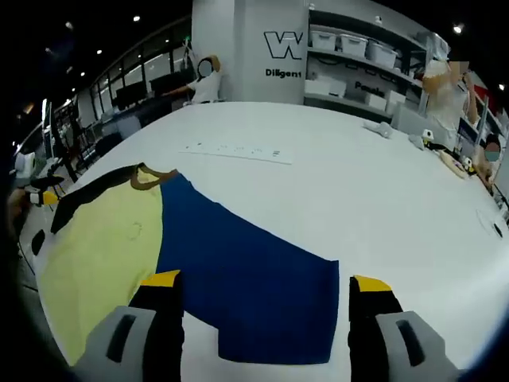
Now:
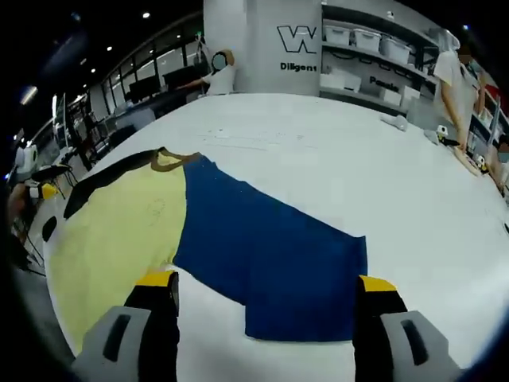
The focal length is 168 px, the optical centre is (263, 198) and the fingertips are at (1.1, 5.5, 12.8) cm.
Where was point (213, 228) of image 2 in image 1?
[188, 251]
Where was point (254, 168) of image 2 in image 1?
[232, 184]
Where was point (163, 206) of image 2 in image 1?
[141, 226]
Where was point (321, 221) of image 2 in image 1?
[296, 246]
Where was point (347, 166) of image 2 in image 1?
[326, 182]
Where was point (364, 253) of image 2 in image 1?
[337, 278]
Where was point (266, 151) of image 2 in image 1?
[245, 166]
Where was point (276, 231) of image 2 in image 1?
[249, 256]
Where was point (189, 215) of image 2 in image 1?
[166, 237]
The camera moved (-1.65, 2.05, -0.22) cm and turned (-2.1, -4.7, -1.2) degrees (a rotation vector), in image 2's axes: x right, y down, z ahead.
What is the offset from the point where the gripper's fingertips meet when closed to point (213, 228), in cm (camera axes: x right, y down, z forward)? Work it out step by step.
Match in image 1: (188, 251)
Lens distortion: too large to triangulate
Estimated depth ≈ 18.7 cm
Right of the camera ≈ -5.8 cm
Down from the camera ≈ 3.4 cm
From the fingertips = (right, down, depth) − fingertips = (-5.8, 3.4, 18.7) − (1.1, 5.5, 12.8) = (-6.9, -2.1, 5.9) cm
Between the fingers? no
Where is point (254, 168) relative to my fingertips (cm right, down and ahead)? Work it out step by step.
Match in image 1: (232, 184)
Lens distortion: small
Corrected for the turn = (232, 184) rotated by (2.1, 4.7, 1.2) degrees = (246, 177)
Shift in y = 177 − 168 = 9 px, too small to triangulate
Estimated depth ≈ 27.3 cm
Right of the camera = (x − centre x) × depth / focal length = (254 − 263) × 27.3 / 168 = -1.5 cm
Down from the camera = (y − centre y) × depth / focal length = (168 − 198) × 27.3 / 168 = -4.9 cm
From the fingertips = (right, down, depth) − fingertips = (-1.5, -4.9, 27.3) − (1.1, 5.5, 12.8) = (-2.6, -10.4, 14.5) cm
Between the fingers? no
